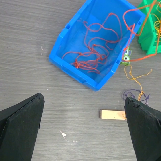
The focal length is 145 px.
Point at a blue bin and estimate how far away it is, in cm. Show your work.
Pixel: (60, 59)
Opposite edges: (69, 21), (123, 53)
Apparent span = sqrt((123 - 69)^2 + (53 - 21)^2) = 63 px
Physical span: about 14.6 cm
Depth = focal length * physical span / apparent span = 145 * 14.6 / 63 = 33.6 cm
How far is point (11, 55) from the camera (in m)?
0.385
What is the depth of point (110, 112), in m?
0.413
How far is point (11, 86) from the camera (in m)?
0.369
